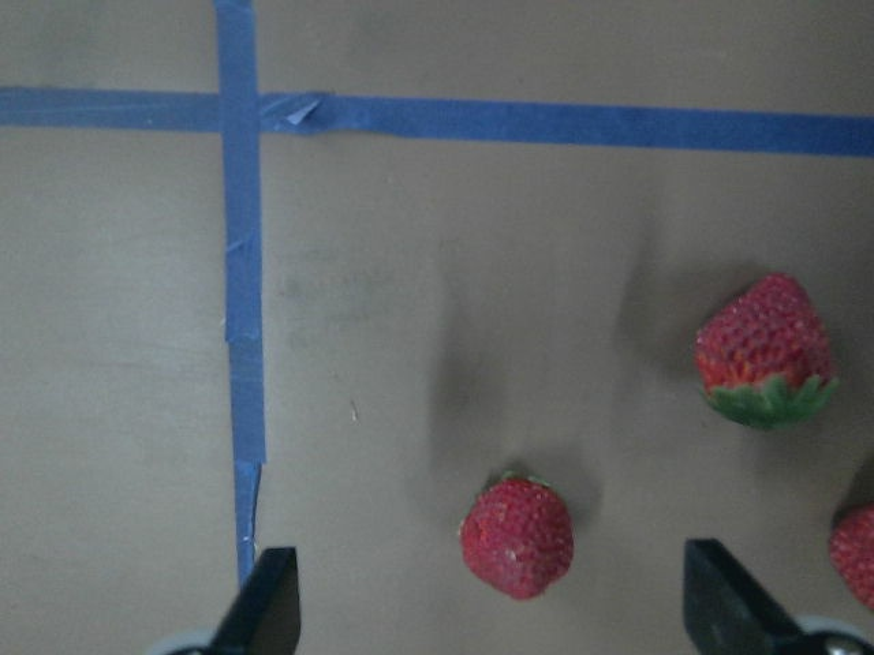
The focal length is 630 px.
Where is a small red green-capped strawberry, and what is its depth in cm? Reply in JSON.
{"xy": [851, 545], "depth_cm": 17.1}
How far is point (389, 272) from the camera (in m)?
0.17
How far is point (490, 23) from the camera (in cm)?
15.7
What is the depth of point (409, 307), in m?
0.18
